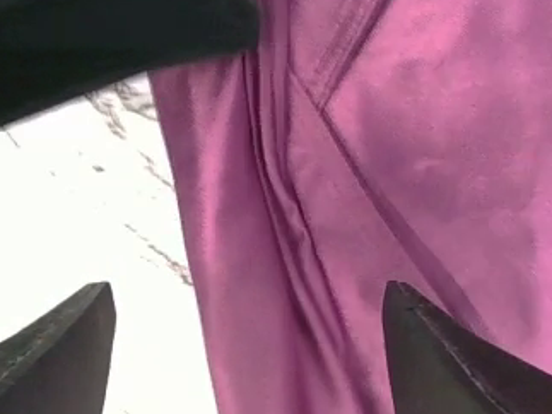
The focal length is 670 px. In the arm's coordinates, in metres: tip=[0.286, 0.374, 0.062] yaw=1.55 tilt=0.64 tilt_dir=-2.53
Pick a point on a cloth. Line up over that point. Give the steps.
Cloth: pixel (522, 96)
Spot straight below the gripper: (321, 222)
Offset right in the image ≈ 0.050 m
Offset up in the image ≈ 0.039 m
Image right, in the arm's axes = (cos(yaw), sin(yaw)) = (cos(1.55), sin(1.55)) = (0.021, 1.000)
Image up, in the arm's axes = (-sin(yaw), cos(yaw)) = (-1.000, 0.021)
Move = offset right × image right + offset up × image up = 0.050 × (0.021, 1.000) + 0.039 × (-1.000, 0.021) = (-0.038, 0.051) m
Target = tip + move = (0.286, 0.374) + (-0.038, 0.051) = (0.248, 0.425) m
Length of the move = √((-0.038)² + 0.051²) = 0.064 m
Lined up before moving (within 0.02 m)? 0.064 ≥ 0.02, so no
